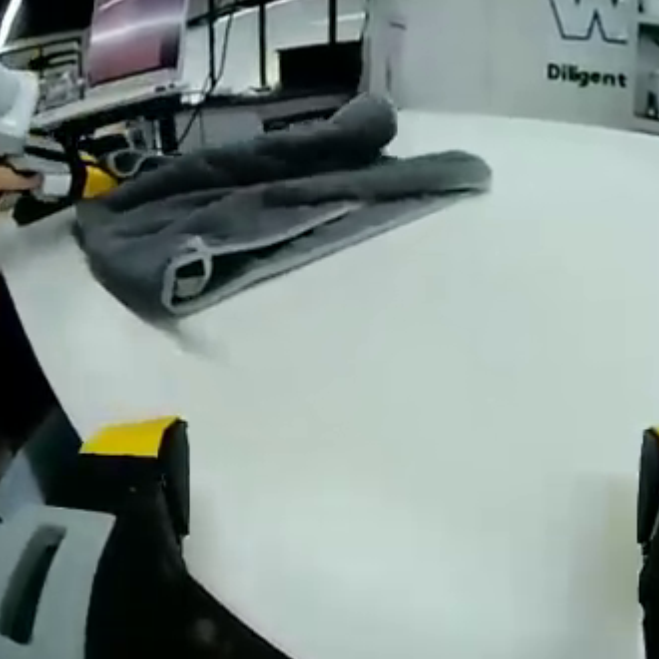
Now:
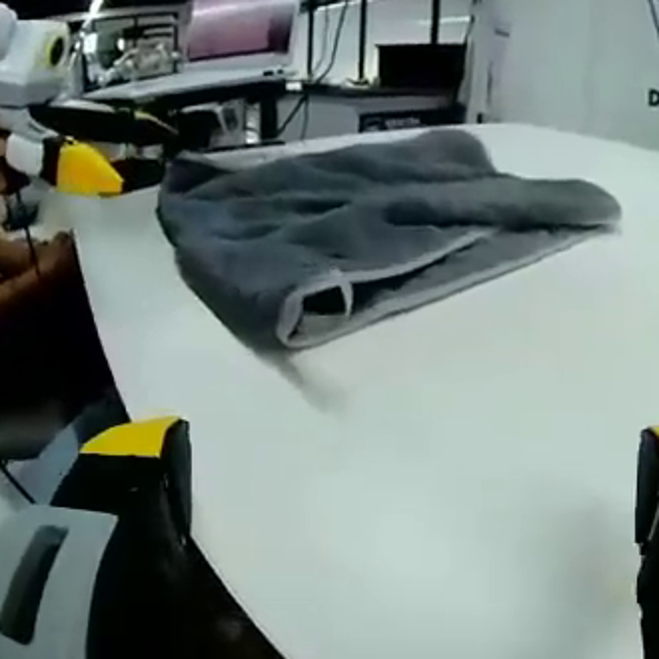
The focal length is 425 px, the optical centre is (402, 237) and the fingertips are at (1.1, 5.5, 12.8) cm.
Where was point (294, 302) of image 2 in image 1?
[170, 273]
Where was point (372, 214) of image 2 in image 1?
[250, 199]
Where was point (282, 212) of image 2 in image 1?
[174, 209]
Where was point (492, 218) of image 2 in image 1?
[361, 192]
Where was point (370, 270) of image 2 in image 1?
[238, 243]
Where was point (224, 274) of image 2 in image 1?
[120, 264]
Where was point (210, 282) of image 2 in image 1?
[110, 273]
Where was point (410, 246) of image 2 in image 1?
[280, 222]
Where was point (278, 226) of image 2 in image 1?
[171, 221]
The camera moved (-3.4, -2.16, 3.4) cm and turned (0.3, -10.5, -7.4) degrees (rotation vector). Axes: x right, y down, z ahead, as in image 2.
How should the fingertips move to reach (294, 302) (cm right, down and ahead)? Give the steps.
Same point in image 1: (170, 273)
Lens distortion: significant, but it mostly cancels in the depth
Without the rotation = (170, 273) rotated by (-0.3, 10.5, 7.4) degrees = (260, 249)
Disparity in y = 249 - 302 = -53 px
Pixels from centre = 249 - 237 = 12 px
Depth = (focal length * move down - pixels from centre * move ahead) / disparity = (425 * (-2.16) - 12 * 3.4) / (-53) = (-918 - 40.8) / (-53) = -958.8 / (-53) = 18.1 cm
Right of the camera ≈ -4.8 cm
Down from the camera ≈ 2.9 cm
Offset = (right, down, depth) - fingertips = (-4.8, 2.9, 18.1) - (1.1, 5.5, 12.8) = (-5.9, -2.6, 5.3) cm
Would the fingertips close on that exact spot? no
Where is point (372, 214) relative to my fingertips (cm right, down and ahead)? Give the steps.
Same point in image 1: (250, 199)
Lens distortion: too large to triangulate
Estimated depth ≈ 29.0 cm
Right of the camera = (x - centre x) * depth / focal length = (372 - 402) * 29.0 / 425 = -2.0 cm
Down from the camera = (y - centre y) * depth / focal length = (214 - 237) * 29.0 / 425 = -1.6 cm
Offset = (right, down, depth) - fingertips = (-2.0, -1.6, 29.0) - (1.1, 5.5, 12.8) = (-3.1, -7.1, 16.2) cm
Would the fingertips close on that exact spot? no
